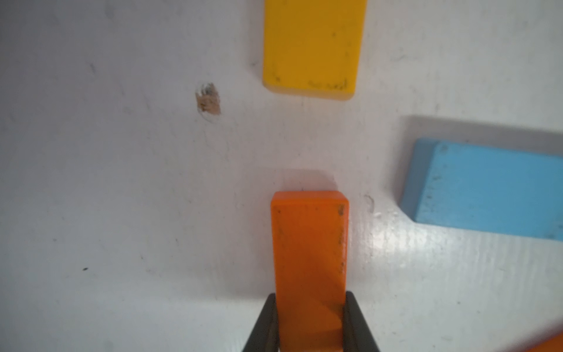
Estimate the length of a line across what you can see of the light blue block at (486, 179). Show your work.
Actual size ≈ 2.8 cm
Opposite edges: (480, 230), (491, 148)
Size in the image = √((491 − 480)² + (230 − 148)²) = 83 px
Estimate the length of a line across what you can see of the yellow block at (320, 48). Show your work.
Actual size ≈ 2.8 cm
Opposite edges: (264, 47), (359, 50)
Size in the image = √((359 − 264)² + (50 − 47)²) = 95 px
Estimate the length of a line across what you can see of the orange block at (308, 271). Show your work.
Actual size ≈ 2.6 cm
Opposite edges: (275, 271), (345, 271)
Size in the image = 345 − 275 = 70 px
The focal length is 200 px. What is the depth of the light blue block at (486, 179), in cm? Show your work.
Distance = focal length × actual size / size in the image = 200 × 2.8 / 83 = 6.7 cm
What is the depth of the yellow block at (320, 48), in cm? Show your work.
Distance = focal length × actual size / size in the image = 200 × 2.8 / 95 = 5.9 cm
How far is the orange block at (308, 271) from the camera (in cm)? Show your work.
Distance = focal length × actual size / size in the image = 200 × 2.6 / 70 = 7.4 cm
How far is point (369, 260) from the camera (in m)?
0.092
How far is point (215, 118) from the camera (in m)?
0.078
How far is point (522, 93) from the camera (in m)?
0.069
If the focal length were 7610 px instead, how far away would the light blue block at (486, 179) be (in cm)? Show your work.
Distance = focal length × actual size / size in the image = 7610 × 2.8 / 83 = 256.7 cm
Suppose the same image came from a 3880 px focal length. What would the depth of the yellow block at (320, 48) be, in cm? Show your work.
Distance = focal length × actual size / size in the image = 3880 × 2.8 / 95 = 114.4 cm
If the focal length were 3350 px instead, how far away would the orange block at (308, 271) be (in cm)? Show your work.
Distance = focal length × actual size / size in the image = 3350 × 2.6 / 70 = 124.4 cm
